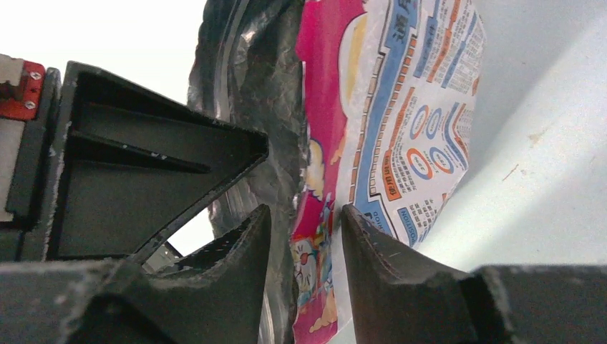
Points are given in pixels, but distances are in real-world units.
The distance separating the spot at (x=18, y=136) and the spot at (x=455, y=98) is roughly 251 millimeters.
The distance separating the spot at (x=207, y=249) and the spot at (x=517, y=264) is roughly 408 millimeters.
The distance separating the spot at (x=569, y=163) and the spot at (x=395, y=266) is roughly 390 millimeters.
Looking through the camera, the spot at (x=395, y=266) is about 75 millimeters away.
Looking at the spot at (x=18, y=136) and the spot at (x=569, y=163), the camera sits closer to the spot at (x=18, y=136).
The spot at (x=146, y=19) lies at roughly 432 millimeters from the camera.
